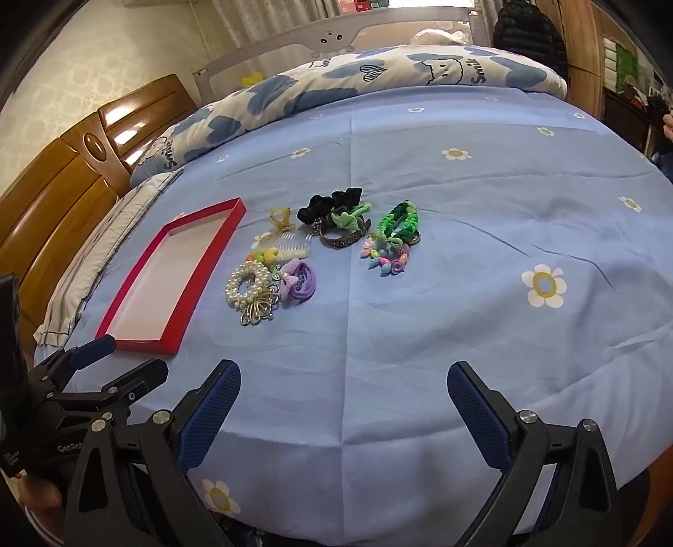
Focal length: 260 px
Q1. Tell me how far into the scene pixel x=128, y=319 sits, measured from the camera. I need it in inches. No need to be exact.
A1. 12 in from the camera.

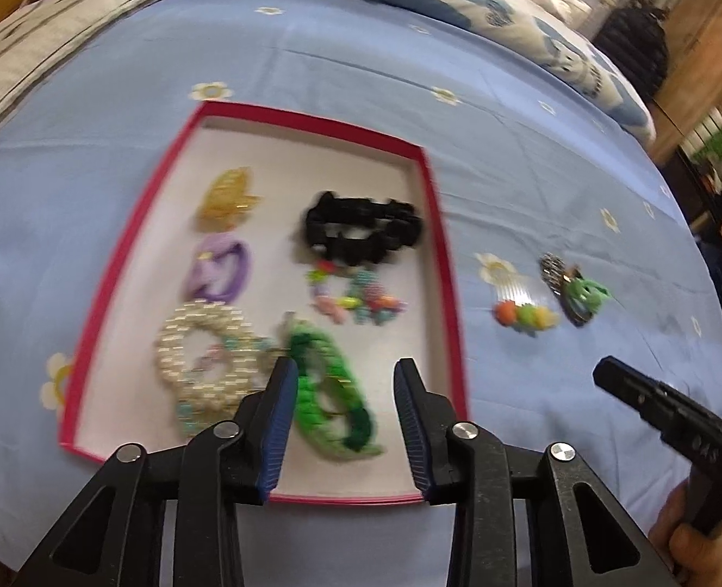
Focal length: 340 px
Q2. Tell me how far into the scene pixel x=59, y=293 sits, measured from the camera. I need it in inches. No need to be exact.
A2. 6 in from the camera.

